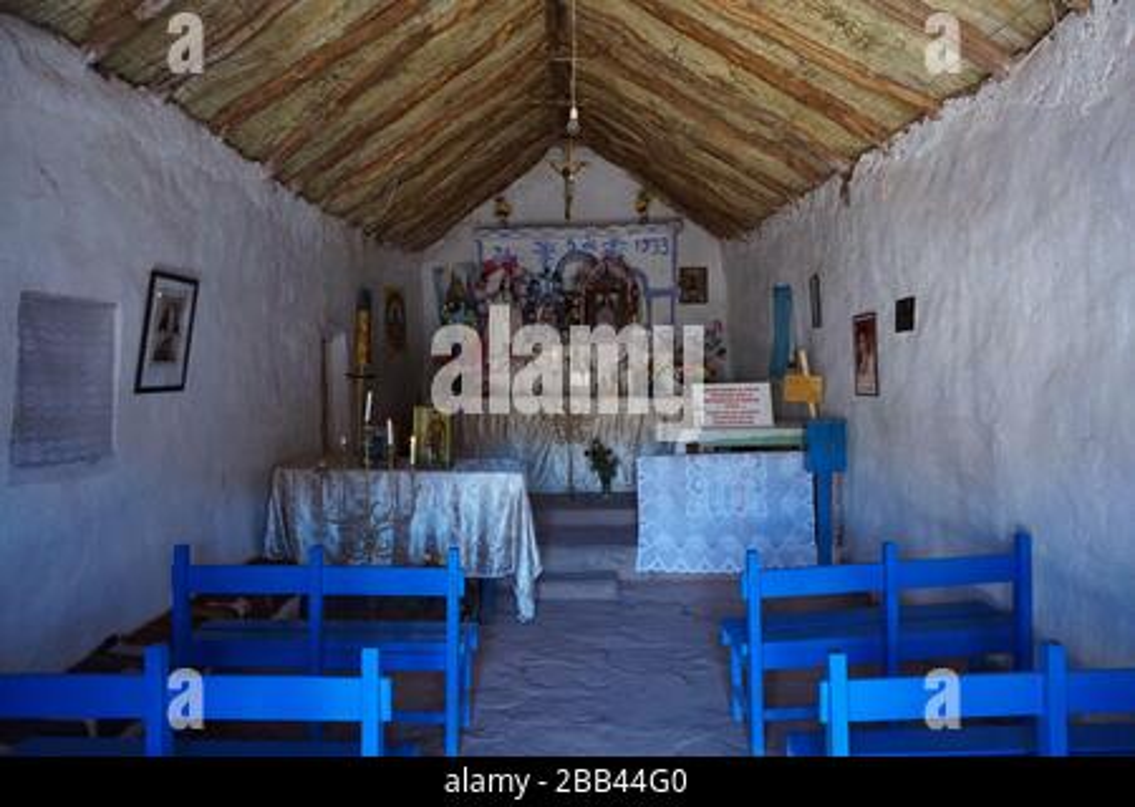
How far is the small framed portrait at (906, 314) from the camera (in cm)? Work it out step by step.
Endpoints: (905, 296), (904, 332)
Real size ≈ 20.2 cm
Size in the image = √((905 − 904)² + (332 − 296)²) = 36 px
Focal length ≈ 910 px
Depth = focal length × real size ÷ size in the image = 910 × 20.2 ÷ 36 = 510.6 cm
